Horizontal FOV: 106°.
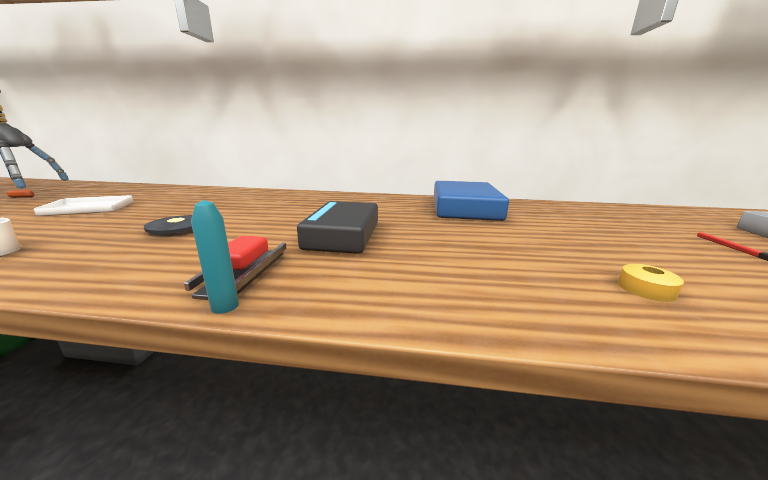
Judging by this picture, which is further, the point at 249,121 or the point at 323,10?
the point at 249,121

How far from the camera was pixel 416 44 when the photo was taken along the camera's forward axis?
146.9cm

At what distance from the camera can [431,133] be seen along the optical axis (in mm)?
1605

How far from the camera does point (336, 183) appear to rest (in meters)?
1.77

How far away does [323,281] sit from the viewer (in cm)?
49.2

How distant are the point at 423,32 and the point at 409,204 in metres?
1.01

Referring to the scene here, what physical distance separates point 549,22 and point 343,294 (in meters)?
1.67

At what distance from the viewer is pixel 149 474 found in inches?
39.28

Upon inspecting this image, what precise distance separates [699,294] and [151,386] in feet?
6.19

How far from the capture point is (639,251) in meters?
0.64

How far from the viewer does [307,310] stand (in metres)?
0.41

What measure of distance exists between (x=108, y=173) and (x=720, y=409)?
9.189 ft

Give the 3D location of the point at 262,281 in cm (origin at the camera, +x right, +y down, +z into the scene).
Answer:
(-20.3, 6.9, 48.8)

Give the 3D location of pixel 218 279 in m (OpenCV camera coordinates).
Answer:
(-0.218, 0.052, 0.385)

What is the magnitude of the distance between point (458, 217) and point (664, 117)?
1.42 m

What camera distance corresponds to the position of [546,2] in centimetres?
134.8

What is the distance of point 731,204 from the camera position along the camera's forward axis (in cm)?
154.2

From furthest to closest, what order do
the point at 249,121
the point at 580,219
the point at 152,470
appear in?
the point at 249,121, the point at 152,470, the point at 580,219

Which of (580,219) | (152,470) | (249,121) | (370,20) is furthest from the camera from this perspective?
(249,121)

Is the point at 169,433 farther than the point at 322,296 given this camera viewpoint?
Yes

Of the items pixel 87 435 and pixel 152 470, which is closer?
pixel 152 470

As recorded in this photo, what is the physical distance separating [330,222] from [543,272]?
421 mm

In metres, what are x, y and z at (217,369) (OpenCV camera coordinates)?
(-0.819, 0.637, 1.436)
